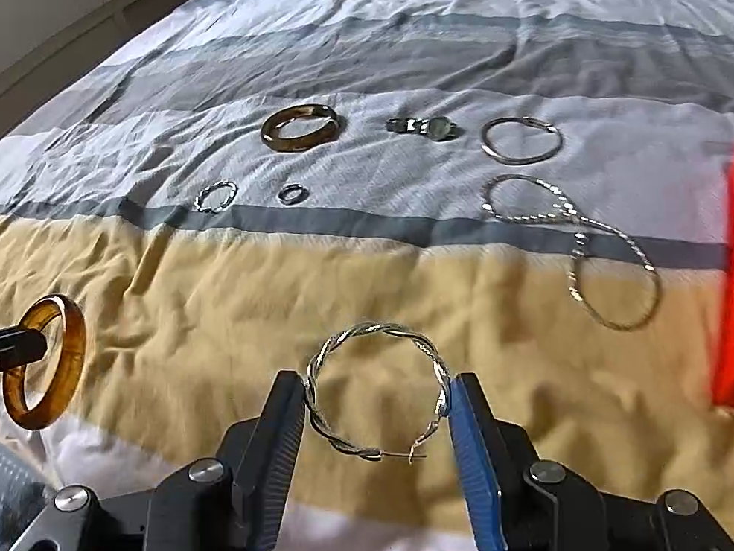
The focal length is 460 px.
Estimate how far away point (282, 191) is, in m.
0.35
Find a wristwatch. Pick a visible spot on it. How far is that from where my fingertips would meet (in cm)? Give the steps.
Where the fingertips would meet: pixel (381, 393), depth ≈ 12.9 cm
Wristwatch: pixel (438, 127), depth ≈ 38.1 cm
Ahead = object depth - fingertip depth = 38.1 - 12.9 = 25.2 cm
Right of the fingertips ≈ 5.2 cm
Down from the fingertips ≈ -15.6 cm
Straight-line distance = sqrt(ahead^2 + right^2 + down^2) = sqrt(25.2^2 + 5.2^2 + (-15.6)^2) = 30.1 cm
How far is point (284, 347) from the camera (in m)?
0.25
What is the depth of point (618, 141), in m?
0.33
